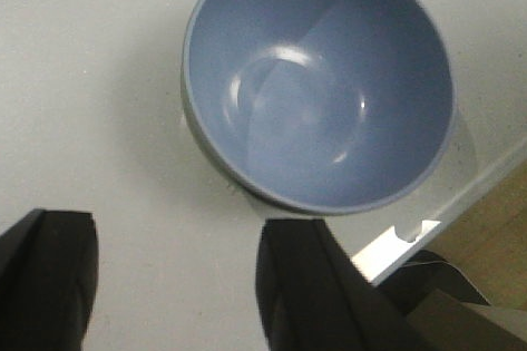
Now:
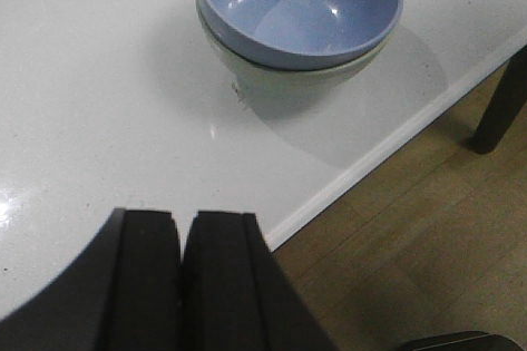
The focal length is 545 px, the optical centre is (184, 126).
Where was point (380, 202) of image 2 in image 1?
hidden
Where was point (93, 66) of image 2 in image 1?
[38, 125]
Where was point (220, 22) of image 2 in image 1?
[215, 156]
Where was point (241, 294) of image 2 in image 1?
on the gripper
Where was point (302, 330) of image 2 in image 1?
on the gripper
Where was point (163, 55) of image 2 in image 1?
[130, 112]
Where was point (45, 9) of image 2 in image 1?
out of view
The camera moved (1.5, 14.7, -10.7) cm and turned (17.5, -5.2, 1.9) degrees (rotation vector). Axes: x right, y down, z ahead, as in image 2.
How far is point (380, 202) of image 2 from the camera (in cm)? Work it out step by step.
In image 1: hidden, so can't triangulate
Depth ≈ 113.9 cm
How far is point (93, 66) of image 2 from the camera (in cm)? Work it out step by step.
In image 1: (38, 125)
Lens distortion: small
With the camera's turn undone = (38, 125) rotated by (-17.5, 5.2, -1.9) degrees = (87, 299)
Parallax in y = 299 − 66 = 233 px
Pixels from centre = 299 − 126 = 173 px
Depth = (focal length × move down − pixels from centre × move ahead) ÷ parallax = (545 × 14.7 − 173 × (-10.7)) ÷ 233 = (8011.5 − (-1851.1)) ÷ 233 = 9862.6 ÷ 233 = 42.3 cm
